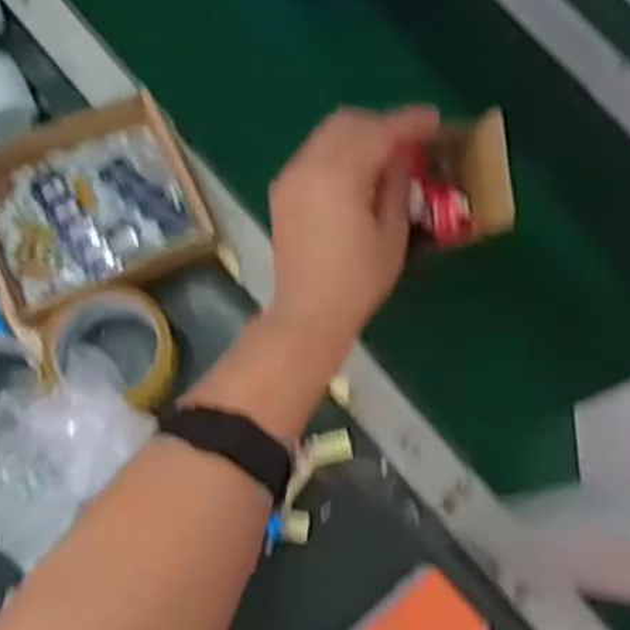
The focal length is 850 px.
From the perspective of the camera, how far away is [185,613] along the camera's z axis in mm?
386

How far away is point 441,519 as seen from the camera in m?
0.654

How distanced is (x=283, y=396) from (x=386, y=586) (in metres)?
0.267

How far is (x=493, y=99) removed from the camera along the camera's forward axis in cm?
75.2

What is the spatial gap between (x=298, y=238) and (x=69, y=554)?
0.201 metres

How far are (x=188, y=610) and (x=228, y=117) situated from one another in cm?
73.0

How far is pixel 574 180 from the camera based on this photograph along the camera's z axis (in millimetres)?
760

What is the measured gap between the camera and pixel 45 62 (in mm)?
733

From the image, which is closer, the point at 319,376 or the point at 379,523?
the point at 319,376

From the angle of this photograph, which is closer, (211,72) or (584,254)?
(584,254)

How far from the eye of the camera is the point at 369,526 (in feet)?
2.151

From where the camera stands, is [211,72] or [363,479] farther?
[211,72]

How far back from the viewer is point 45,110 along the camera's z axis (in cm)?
72.0

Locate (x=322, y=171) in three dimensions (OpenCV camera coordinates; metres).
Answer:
(0.004, -0.079, 0.470)

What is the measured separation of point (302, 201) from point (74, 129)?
314 millimetres

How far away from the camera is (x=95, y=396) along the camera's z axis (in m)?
0.561

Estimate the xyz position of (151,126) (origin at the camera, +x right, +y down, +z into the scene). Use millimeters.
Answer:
(-135, -156, 706)

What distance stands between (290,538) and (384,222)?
28.6cm

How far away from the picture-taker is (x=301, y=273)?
0.462 m

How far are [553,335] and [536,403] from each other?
65 mm

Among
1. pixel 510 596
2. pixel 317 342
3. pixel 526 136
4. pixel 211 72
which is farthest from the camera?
pixel 211 72

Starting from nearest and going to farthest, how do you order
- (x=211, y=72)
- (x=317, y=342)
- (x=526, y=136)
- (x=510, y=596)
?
(x=317, y=342) < (x=510, y=596) < (x=526, y=136) < (x=211, y=72)

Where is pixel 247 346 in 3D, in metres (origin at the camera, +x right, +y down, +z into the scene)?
(-0.036, 0.017, 0.456)
